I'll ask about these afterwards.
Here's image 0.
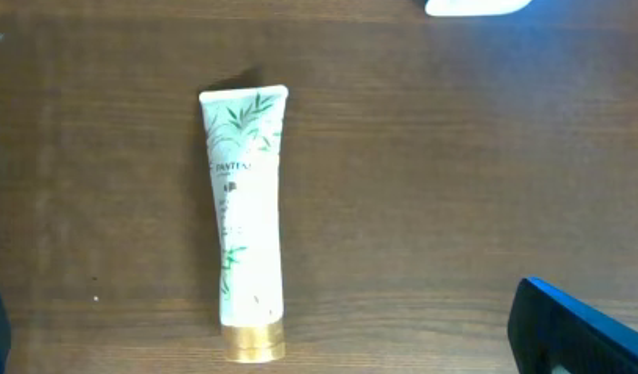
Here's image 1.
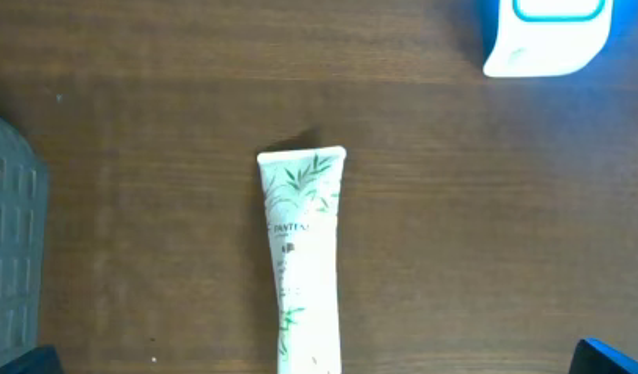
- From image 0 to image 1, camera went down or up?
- up
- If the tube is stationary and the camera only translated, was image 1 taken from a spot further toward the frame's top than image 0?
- yes
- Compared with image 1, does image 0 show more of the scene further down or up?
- down
